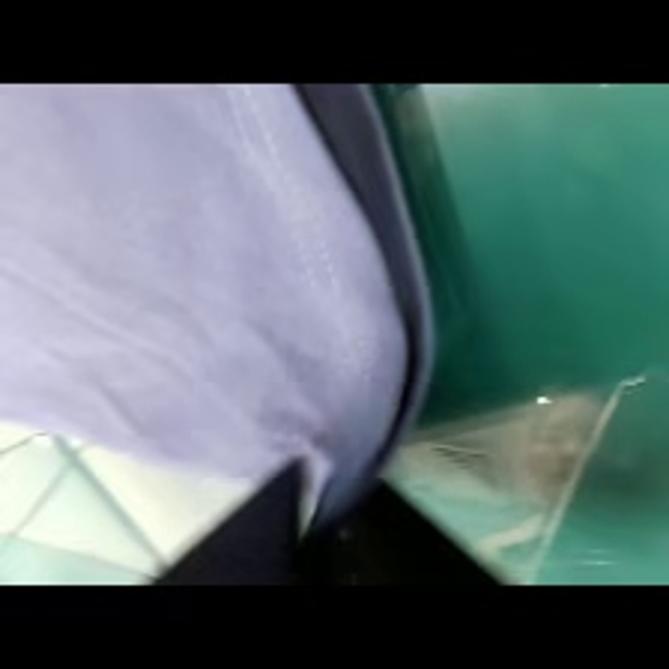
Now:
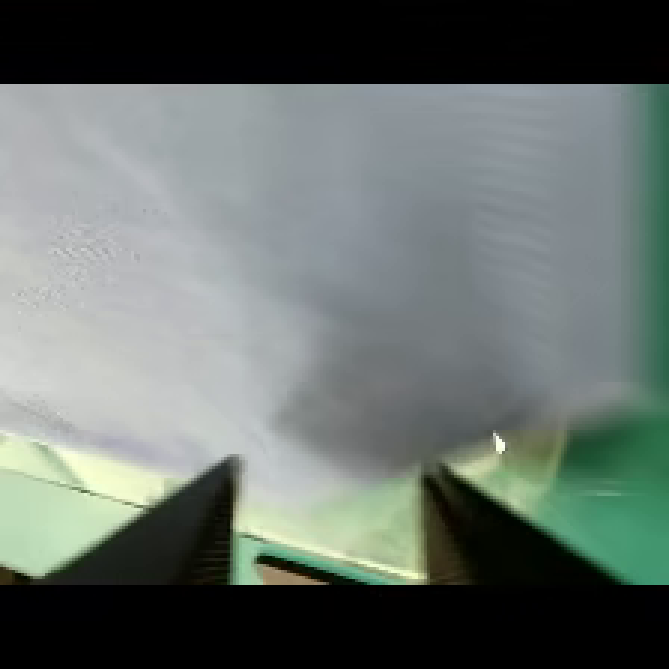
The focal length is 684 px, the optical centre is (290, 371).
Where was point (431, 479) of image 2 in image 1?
on the gripper
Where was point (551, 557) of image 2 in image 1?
on the gripper
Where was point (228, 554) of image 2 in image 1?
on the gripper
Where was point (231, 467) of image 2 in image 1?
on the gripper
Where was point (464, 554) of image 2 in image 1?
on the gripper
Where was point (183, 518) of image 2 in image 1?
on the gripper
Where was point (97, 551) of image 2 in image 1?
on the gripper
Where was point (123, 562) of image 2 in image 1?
on the gripper
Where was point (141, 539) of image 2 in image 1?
on the gripper
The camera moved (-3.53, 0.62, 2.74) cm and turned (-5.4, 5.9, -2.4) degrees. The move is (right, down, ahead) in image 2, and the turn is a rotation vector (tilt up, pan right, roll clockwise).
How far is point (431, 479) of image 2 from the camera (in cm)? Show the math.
Match in image 1: it moves with the camera, so can't triangulate
Estimated depth ~ 14.8 cm
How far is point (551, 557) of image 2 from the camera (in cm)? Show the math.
Match in image 1: it moves with the camera, so can't triangulate
Estimated depth ~ 11.0 cm
